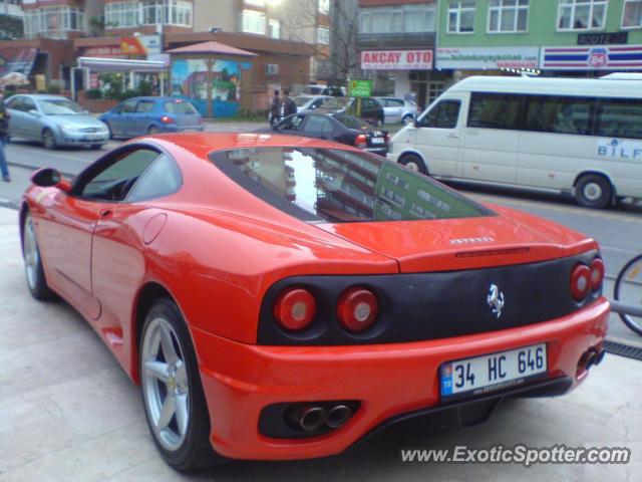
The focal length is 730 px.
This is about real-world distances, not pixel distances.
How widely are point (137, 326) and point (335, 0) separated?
45838 mm

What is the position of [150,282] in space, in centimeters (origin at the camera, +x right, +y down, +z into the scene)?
(-75, 18, 321)

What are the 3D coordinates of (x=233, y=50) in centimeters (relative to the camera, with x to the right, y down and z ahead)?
(-458, -991, 3784)

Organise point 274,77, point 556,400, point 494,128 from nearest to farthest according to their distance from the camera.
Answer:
point 556,400
point 494,128
point 274,77

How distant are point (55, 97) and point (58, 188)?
59.8ft

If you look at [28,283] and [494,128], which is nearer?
[28,283]

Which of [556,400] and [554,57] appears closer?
[556,400]

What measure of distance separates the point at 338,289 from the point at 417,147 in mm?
13319

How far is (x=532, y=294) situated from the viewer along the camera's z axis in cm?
294

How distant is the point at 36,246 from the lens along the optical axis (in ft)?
17.4

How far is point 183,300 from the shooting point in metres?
2.88

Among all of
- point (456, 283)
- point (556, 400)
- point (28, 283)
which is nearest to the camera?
point (456, 283)

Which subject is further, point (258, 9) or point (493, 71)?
point (258, 9)

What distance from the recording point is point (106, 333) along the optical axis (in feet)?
12.7

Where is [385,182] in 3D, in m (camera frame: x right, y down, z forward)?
(0.34, -0.30, 3.76)

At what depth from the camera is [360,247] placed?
277 centimetres

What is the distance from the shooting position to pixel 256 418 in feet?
8.41

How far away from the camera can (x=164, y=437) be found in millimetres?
3115

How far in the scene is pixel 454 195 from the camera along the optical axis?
13.0 ft

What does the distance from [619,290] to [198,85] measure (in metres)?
36.2

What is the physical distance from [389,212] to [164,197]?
1091mm

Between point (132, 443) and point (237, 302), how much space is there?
1136 millimetres

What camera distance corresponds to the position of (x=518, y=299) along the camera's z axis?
2.89m
